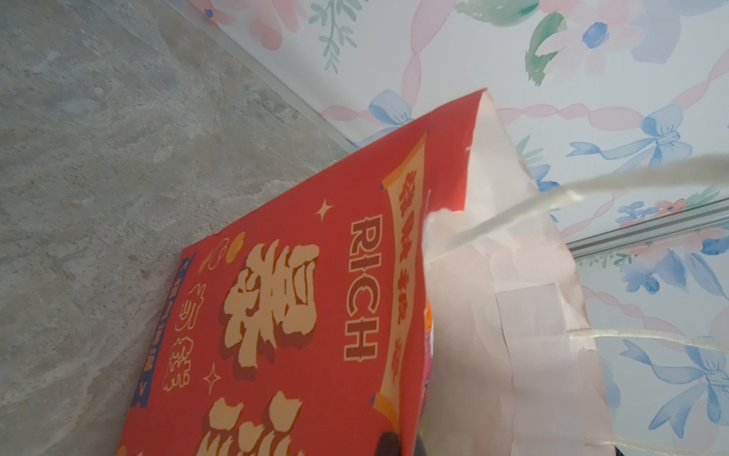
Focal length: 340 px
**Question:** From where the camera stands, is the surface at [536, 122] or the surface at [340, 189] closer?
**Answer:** The surface at [340, 189] is closest.

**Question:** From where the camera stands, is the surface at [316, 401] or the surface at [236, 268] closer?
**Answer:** The surface at [316, 401] is closest.

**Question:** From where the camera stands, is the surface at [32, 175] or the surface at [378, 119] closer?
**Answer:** The surface at [32, 175] is closest.

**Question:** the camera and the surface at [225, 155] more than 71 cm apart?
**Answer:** no

